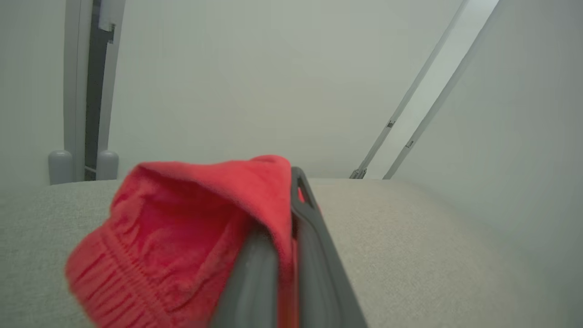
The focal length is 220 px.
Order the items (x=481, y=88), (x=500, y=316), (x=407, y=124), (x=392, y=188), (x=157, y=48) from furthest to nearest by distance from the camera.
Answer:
(x=407, y=124) → (x=481, y=88) → (x=392, y=188) → (x=157, y=48) → (x=500, y=316)

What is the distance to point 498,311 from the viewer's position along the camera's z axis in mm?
324

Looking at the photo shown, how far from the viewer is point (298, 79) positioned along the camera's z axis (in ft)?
2.106

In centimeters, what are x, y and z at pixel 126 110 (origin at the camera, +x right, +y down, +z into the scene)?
(-33.8, -10.8, 45.1)

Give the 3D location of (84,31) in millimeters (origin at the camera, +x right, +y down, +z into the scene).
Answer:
(-339, -218, 347)

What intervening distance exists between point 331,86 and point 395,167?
1.958 ft

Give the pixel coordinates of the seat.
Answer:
(410,236)

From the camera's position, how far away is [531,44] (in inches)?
26.62

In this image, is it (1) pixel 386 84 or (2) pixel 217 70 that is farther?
(1) pixel 386 84

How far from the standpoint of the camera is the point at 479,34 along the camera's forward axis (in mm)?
816

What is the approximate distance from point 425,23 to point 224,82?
2.551ft

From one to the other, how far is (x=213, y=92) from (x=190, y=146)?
6.22 inches

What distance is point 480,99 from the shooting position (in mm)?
804

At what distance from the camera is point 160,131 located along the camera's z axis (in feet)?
1.690

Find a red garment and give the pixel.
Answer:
(182, 228)

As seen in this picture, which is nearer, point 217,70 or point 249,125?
point 217,70

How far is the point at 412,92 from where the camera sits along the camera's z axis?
1012 mm

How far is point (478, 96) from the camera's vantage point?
81.2cm

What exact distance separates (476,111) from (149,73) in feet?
3.463
